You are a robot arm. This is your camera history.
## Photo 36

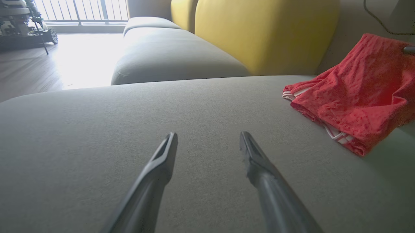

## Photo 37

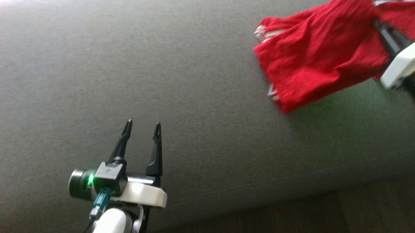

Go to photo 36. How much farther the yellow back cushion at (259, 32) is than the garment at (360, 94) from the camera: 16 inches.
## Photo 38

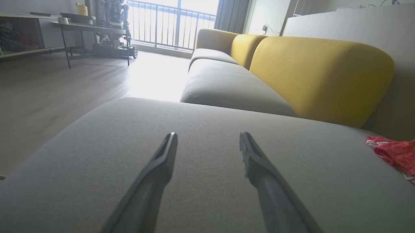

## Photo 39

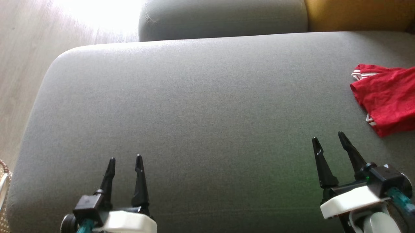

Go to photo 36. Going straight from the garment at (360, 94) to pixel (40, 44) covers 119 inches.
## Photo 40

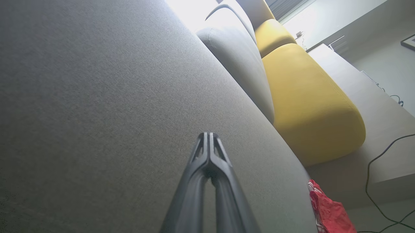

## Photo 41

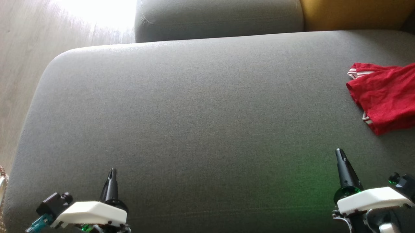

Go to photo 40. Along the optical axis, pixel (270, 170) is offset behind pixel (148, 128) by 7 inches.
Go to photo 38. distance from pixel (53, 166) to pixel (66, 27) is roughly 87 inches
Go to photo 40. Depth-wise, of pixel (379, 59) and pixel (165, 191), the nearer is pixel (165, 191).
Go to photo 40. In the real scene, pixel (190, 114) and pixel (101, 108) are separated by 5 inches, point to point.
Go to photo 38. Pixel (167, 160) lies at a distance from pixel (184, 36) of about 165 inches.
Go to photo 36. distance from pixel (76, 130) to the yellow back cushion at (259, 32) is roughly 28 inches
